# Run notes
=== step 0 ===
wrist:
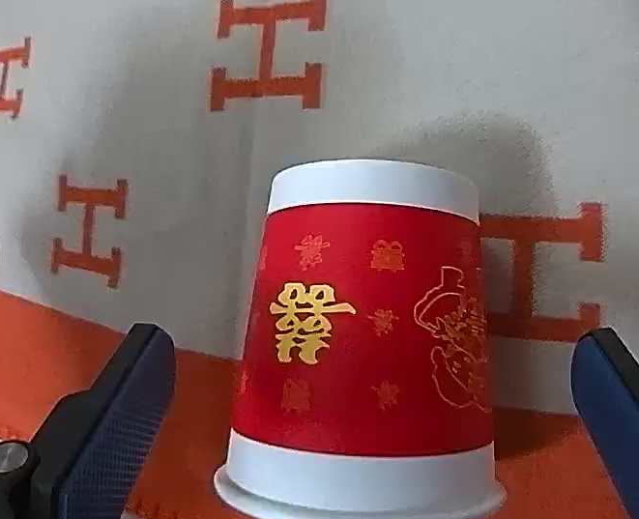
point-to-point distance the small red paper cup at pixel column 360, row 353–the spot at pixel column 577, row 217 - 78 mm
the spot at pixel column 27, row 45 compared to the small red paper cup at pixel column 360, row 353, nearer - the small red paper cup at pixel column 360, row 353
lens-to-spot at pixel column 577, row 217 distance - 154 mm
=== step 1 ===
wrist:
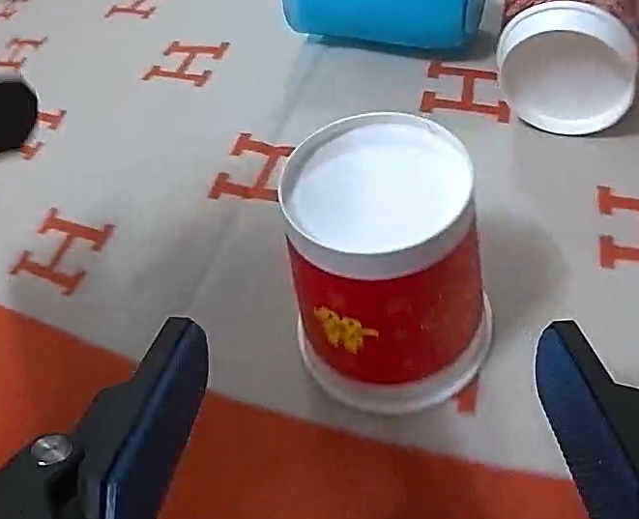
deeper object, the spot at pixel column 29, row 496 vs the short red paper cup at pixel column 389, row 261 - the short red paper cup at pixel column 389, row 261
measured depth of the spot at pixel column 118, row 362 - 229 mm
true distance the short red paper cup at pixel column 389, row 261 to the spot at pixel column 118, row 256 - 159 mm
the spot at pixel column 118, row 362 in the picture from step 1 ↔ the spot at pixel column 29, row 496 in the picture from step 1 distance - 161 mm
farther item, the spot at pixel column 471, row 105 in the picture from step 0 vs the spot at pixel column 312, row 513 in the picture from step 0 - the spot at pixel column 471, row 105 in the picture from step 0
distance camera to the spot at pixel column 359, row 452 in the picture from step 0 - 113 mm
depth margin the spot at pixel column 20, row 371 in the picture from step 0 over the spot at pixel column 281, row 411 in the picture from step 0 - 142 mm
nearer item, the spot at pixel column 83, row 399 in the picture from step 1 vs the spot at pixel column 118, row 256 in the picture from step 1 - the spot at pixel column 83, row 399 in the picture from step 1
